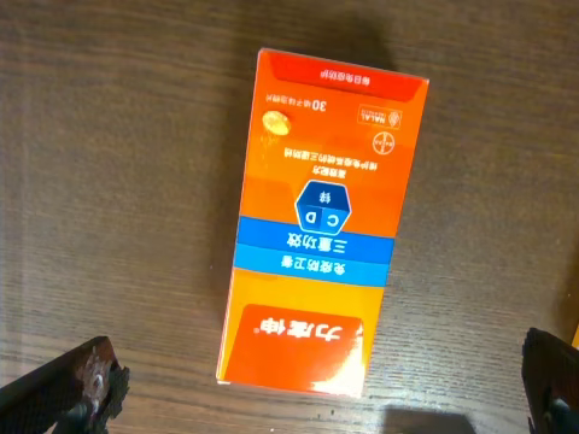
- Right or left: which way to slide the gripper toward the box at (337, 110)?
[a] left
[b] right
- [b]
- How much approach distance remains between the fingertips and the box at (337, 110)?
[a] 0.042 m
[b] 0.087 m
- [b]
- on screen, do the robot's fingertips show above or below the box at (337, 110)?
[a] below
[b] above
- [a]
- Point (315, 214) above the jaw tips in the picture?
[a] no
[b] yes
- [b]
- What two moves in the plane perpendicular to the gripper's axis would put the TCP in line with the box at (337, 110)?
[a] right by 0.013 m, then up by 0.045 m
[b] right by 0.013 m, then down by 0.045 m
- [a]
